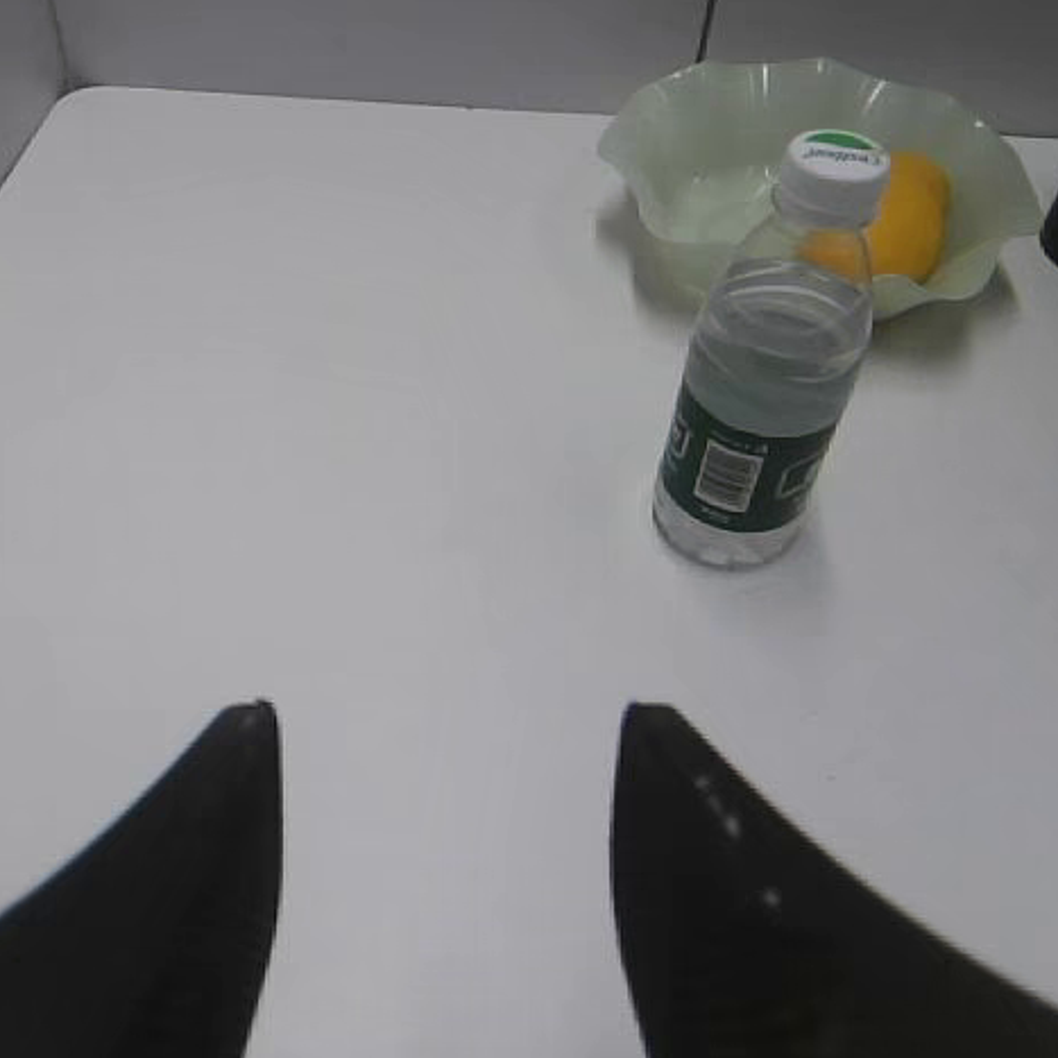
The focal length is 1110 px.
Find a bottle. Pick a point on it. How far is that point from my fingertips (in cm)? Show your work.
Where the fingertips would meet: pixel (440, 781), depth ~ 12.0 cm
Bottle: pixel (778, 340), depth ~ 37.5 cm
Ahead = object depth - fingertip depth = 37.5 - 12.0 = 25.5 cm
Right of the fingertips ~ 11.8 cm
Down from the fingertips ~ -8.1 cm
Straight-line distance = sqrt(ahead**2 + right**2 + down**2) = sqrt(25.5**2 + 11.8**2 + (-8.1)**2) = 29.2 cm
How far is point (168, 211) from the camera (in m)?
0.621
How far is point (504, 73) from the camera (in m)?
0.692
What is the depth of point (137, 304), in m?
0.564
